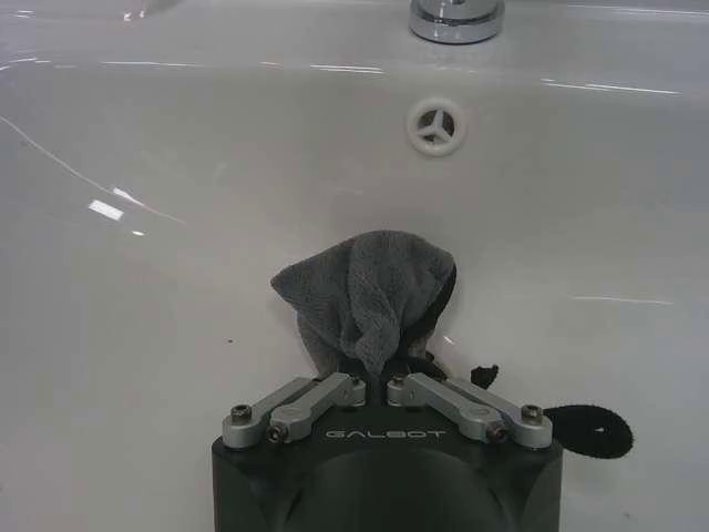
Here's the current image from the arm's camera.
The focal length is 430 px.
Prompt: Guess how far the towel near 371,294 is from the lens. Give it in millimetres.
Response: 189 millimetres

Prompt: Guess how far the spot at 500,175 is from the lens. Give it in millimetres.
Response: 210 millimetres

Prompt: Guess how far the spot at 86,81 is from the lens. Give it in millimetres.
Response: 238 millimetres

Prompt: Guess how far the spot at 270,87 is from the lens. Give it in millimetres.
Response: 219 millimetres

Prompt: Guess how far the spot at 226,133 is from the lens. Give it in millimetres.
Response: 235 millimetres

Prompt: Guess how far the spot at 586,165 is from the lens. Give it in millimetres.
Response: 196 millimetres

